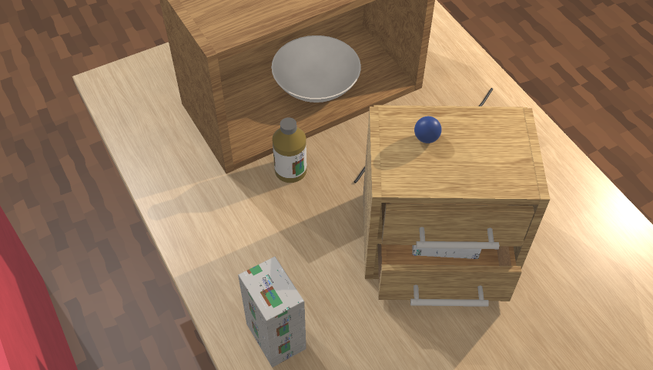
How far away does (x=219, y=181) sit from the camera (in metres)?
1.484

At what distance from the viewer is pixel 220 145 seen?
1.431m

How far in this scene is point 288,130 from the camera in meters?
1.383

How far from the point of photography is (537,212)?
1.185 meters

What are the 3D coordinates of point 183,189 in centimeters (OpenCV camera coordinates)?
(-27.3, 0.8, 147.2)

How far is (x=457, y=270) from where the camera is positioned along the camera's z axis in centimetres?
123.7

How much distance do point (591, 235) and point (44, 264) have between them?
147.6 cm

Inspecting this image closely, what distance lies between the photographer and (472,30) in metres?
2.722

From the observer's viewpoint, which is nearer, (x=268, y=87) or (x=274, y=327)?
(x=274, y=327)

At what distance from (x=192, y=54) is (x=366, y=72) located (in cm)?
44.2

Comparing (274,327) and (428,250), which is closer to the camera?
(274,327)

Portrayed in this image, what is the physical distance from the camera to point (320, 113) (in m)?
1.565

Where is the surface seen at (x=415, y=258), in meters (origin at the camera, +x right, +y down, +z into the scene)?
(0.158, 0.130, 1.363)

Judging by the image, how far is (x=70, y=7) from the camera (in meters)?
2.784

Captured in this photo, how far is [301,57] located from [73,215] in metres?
0.985

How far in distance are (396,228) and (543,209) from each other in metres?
0.225
